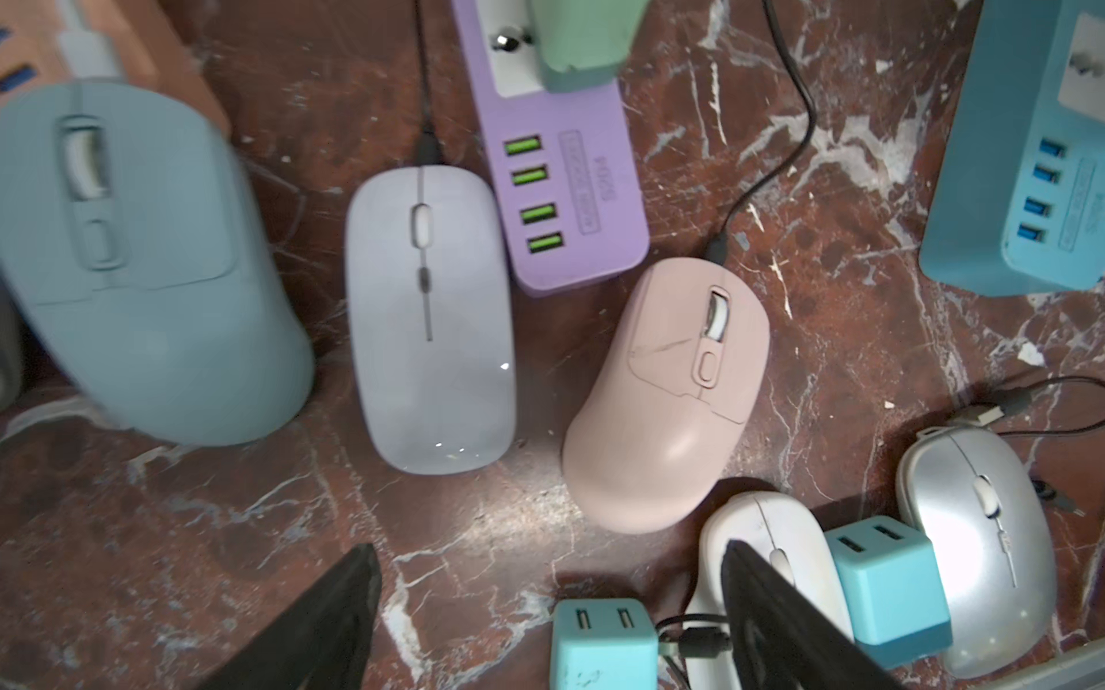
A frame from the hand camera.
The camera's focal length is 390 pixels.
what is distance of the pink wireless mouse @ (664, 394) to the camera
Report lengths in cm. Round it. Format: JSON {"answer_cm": 14}
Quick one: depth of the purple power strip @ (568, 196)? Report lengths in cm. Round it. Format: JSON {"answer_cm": 13}
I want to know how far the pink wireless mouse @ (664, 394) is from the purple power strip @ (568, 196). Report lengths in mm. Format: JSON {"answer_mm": 73}
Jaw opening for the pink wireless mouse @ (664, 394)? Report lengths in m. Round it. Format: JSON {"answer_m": 0.06}
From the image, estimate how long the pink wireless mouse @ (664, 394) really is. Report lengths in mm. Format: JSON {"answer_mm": 108}
